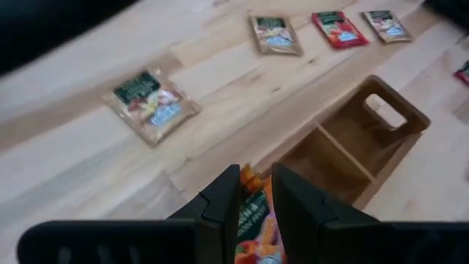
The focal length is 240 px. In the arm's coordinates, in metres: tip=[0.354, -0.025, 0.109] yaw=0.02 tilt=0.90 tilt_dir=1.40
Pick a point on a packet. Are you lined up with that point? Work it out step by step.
Packet: pixel (154, 106)
Where the gripper would land if lowered vertically: (217, 221)
Offset right in the image ≈ -0.069 m
Offset up in the image ≈ 0.105 m
Image right, in the arm's axes = (cos(yaw), sin(yaw)) = (cos(0.02), sin(0.02)) = (1.000, 0.020)
Image up, in the arm's axes = (-sin(yaw), cos(yaw)) = (-0.020, 1.000)
Move = offset right * image right + offset up * image up = -0.069 * (1.000, 0.020) + 0.105 * (-0.020, 1.000) = (-0.071, 0.104) m
New position = tip + move = (0.354, -0.025) + (-0.071, 0.104) = (0.283, 0.079) m
Length of the move = sqrt((-0.071)^2 + 0.104^2) = 0.126 m
Lined up (within 0.02 m)? 0.126 >= 0.02, so no
